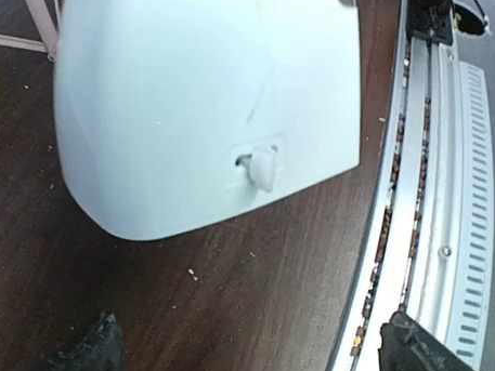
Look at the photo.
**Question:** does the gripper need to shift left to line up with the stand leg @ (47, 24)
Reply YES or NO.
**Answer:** YES

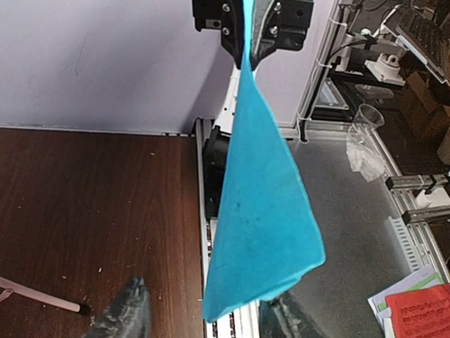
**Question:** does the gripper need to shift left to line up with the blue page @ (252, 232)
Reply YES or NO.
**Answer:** NO

